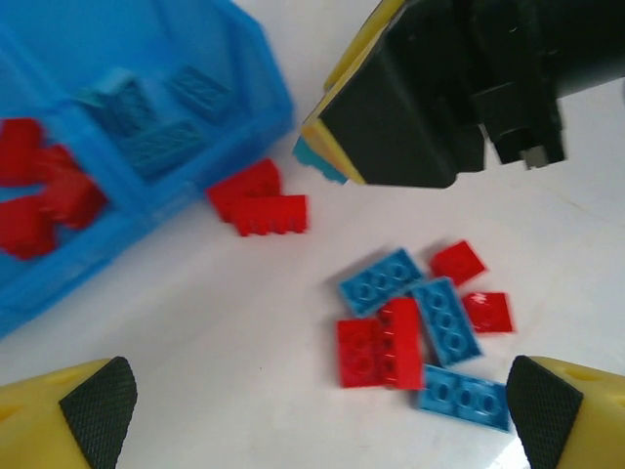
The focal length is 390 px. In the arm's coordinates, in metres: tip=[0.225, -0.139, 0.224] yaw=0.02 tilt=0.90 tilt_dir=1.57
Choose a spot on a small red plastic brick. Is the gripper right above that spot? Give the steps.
Small red plastic brick: pixel (456, 263)
Where the gripper would land: (314, 407)
Gap right in the picture ≈ 0.114 m
Gap up in the picture ≈ 0.105 m
Picture right, in the arm's axes = (cos(yaw), sin(yaw)) = (cos(0.02), sin(0.02)) = (1.000, 0.020)
Picture up, in the arm's axes = (-sin(yaw), cos(yaw)) = (-0.020, 1.000)
Move = gap right × picture right + gap up × picture up = 0.114 × (1.000, 0.020) + 0.105 × (-0.020, 1.000) = (0.112, 0.107) m
Target = tip + move = (0.225, -0.139) + (0.112, 0.107) = (0.337, -0.032) m
Length of the move = √(0.112² + 0.107²) = 0.155 m
Lined up (within 0.02 m)? 0.155 ≥ 0.02, so no
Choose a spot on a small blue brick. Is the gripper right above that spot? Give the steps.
Small blue brick: pixel (452, 395)
Where the gripper would land: (314, 407)
Gap right in the picture ≈ 0.097 m
Gap up in the picture ≈ 0.006 m
Picture right, in the arm's axes = (cos(yaw), sin(yaw)) = (cos(0.02), sin(0.02)) = (1.000, 0.020)
Picture up, in the arm's axes = (-sin(yaw), cos(yaw)) = (-0.020, 1.000)
Move = gap right × picture right + gap up × picture up = 0.097 × (1.000, 0.020) + 0.006 × (-0.020, 1.000) = (0.097, 0.008) m
Target = tip + move = (0.225, -0.139) + (0.097, 0.008) = (0.322, -0.131) m
Length of the move = √(0.097² + 0.008²) = 0.097 m
Lined up (within 0.02 m)? 0.097 ≥ 0.02, so no
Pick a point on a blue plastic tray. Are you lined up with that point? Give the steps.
Blue plastic tray: pixel (60, 46)
Where the gripper would land: (314, 407)
Gap right in the picture ≈ -0.251 m
Gap up in the picture ≈ 0.324 m
Picture right, in the arm's axes = (cos(yaw), sin(yaw)) = (cos(0.02), sin(0.02)) = (1.000, 0.020)
Picture up, in the arm's axes = (-sin(yaw), cos(yaw)) = (-0.020, 1.000)
Move = gap right × picture right + gap up × picture up = -0.251 × (1.000, 0.020) + 0.324 × (-0.020, 1.000) = (-0.257, 0.319) m
Target = tip + move = (0.225, -0.139) + (-0.257, 0.319) = (-0.032, 0.180) m
Length of the move = √((-0.257)² + 0.319²) = 0.410 m
Lined up (within 0.02 m)? 0.410 ≥ 0.02, so no
